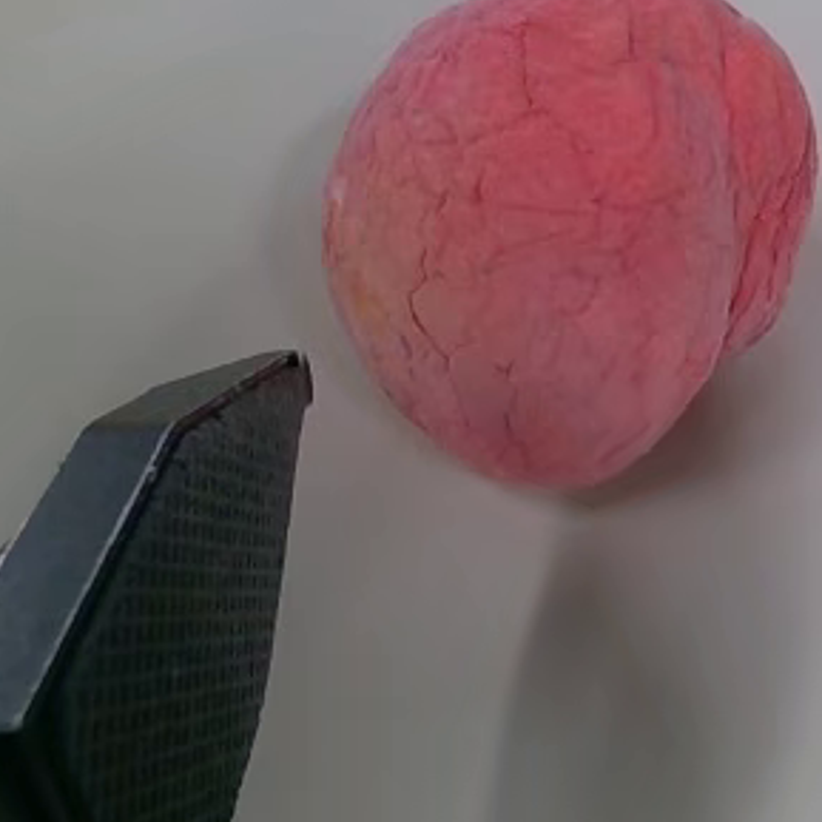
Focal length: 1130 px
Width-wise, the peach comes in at 6cm.
